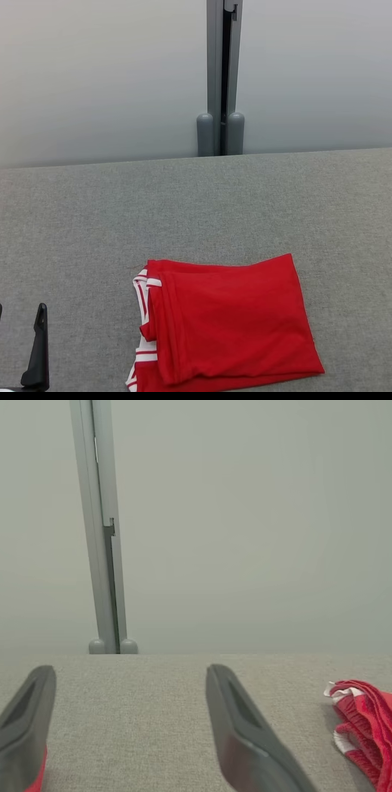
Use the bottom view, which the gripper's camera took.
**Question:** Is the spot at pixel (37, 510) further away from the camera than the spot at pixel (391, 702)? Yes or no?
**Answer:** Yes

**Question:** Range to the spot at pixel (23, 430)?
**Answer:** Approximately 68.7 cm

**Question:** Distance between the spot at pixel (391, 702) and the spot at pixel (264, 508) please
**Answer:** Approximately 51.1 cm

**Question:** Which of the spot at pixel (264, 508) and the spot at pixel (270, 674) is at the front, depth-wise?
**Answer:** The spot at pixel (270, 674)

